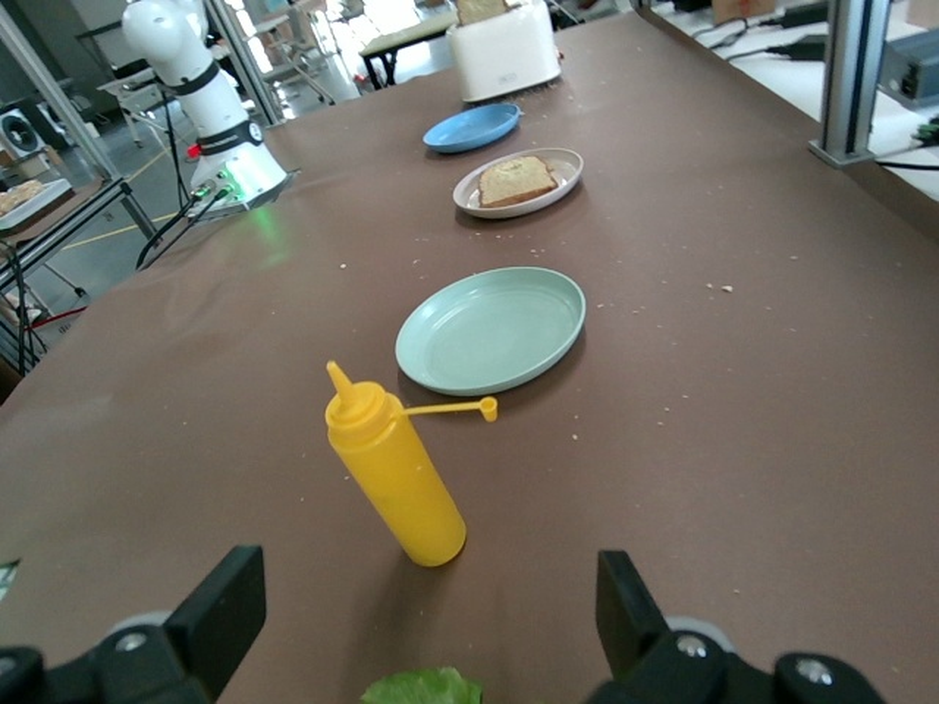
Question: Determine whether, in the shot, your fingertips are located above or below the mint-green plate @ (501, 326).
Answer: In the shot, the fingertips are below the mint-green plate @ (501, 326).

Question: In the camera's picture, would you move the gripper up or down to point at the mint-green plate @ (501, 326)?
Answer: Up.

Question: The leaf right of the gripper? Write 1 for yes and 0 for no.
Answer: 0

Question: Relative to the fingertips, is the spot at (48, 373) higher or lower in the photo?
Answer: The spot at (48, 373) is higher in the photo.

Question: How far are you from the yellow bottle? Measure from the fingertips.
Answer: Estimated at 169 mm.

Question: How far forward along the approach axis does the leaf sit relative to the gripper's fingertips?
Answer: 145 mm or so.

